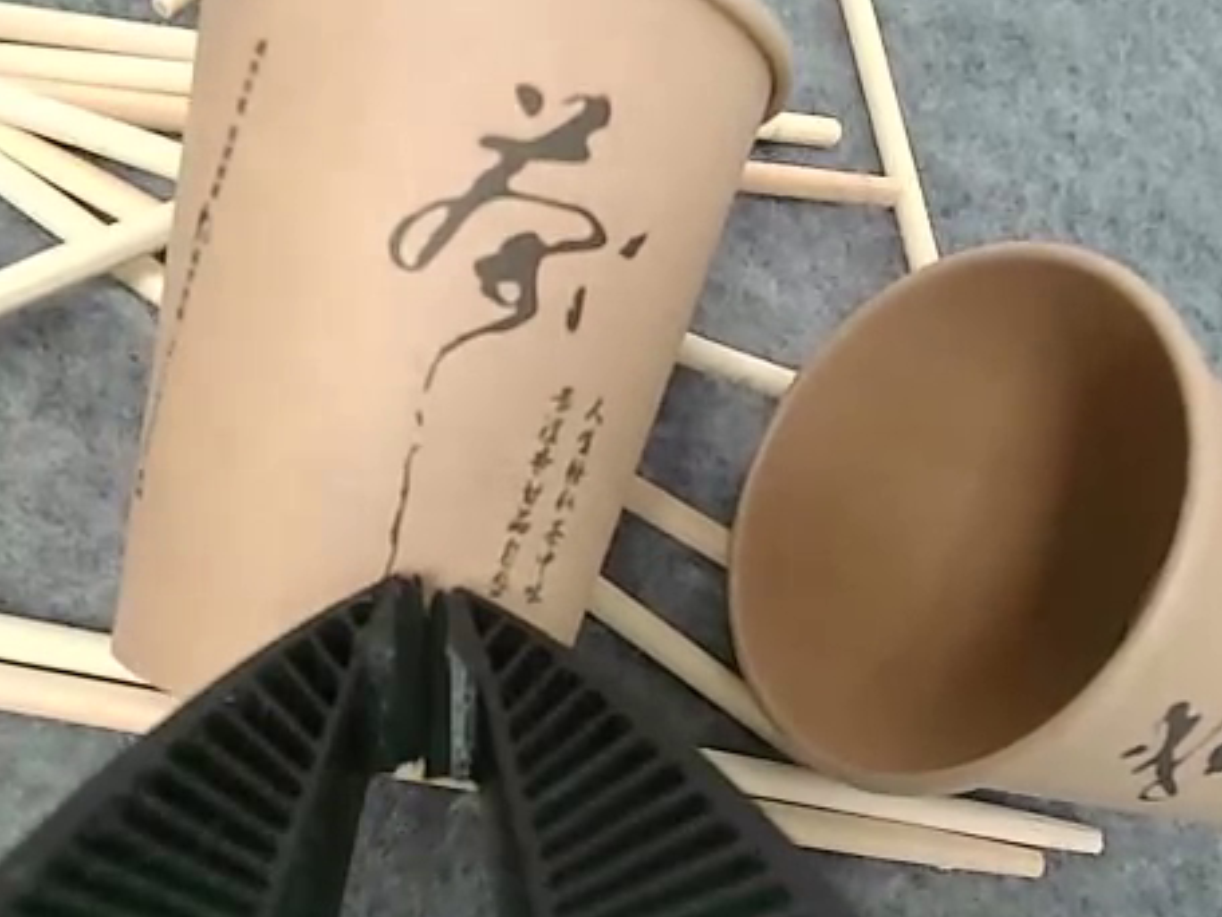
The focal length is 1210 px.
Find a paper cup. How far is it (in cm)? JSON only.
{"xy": [1038, 567], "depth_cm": 19.0}
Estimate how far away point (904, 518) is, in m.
0.193
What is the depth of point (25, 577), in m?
0.159
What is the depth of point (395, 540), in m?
0.126
